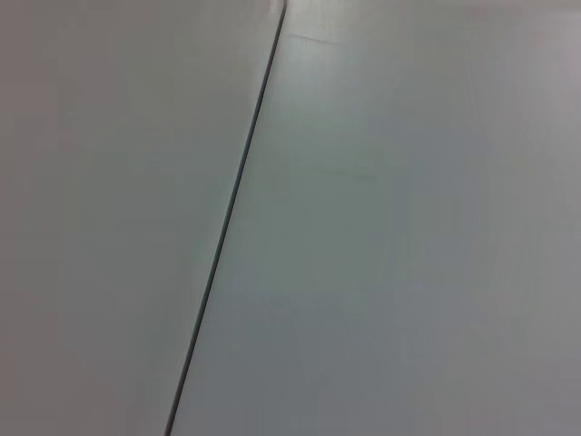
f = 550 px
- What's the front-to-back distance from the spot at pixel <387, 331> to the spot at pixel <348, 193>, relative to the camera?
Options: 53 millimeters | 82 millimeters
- 82 millimeters
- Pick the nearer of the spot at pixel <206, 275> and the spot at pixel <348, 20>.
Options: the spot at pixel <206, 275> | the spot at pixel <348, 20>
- the spot at pixel <206, 275>
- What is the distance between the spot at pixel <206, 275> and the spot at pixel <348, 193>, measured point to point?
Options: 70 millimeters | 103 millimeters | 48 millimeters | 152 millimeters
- 152 millimeters
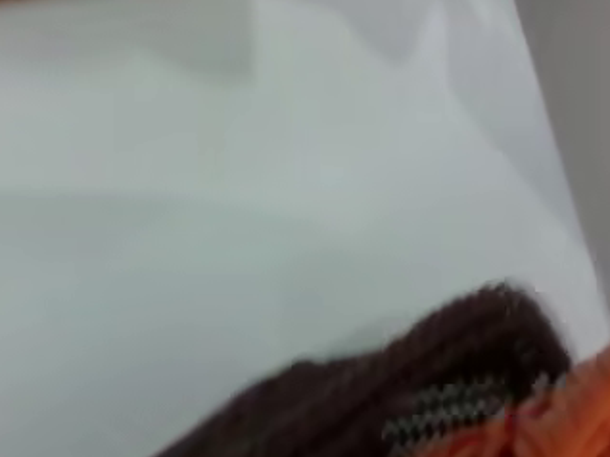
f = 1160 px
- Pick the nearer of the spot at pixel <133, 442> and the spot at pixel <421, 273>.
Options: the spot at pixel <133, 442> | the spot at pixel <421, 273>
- the spot at pixel <133, 442>
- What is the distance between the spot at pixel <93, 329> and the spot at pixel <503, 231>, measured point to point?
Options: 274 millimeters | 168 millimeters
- 274 millimeters
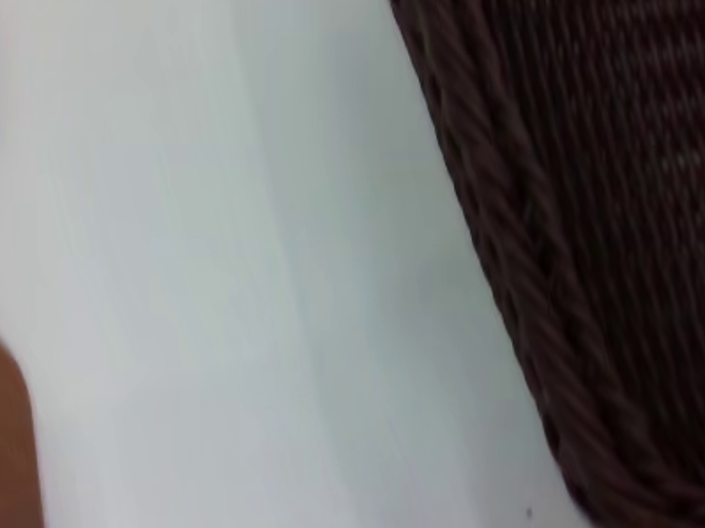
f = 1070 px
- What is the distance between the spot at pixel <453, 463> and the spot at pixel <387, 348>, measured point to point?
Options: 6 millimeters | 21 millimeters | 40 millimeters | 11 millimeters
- 40 millimeters
